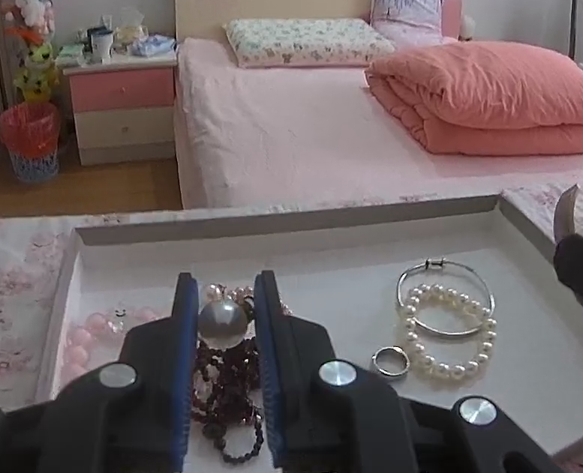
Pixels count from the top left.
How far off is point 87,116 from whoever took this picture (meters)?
Somewhere near 1.737 meters.

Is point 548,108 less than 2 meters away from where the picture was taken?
yes

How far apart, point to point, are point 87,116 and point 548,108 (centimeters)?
Best guess: 171.1 centimeters.

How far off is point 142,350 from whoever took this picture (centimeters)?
Looks like 8.5 centimeters.

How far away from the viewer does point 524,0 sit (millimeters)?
Maybe 2342 millimeters.

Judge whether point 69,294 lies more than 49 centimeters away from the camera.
no

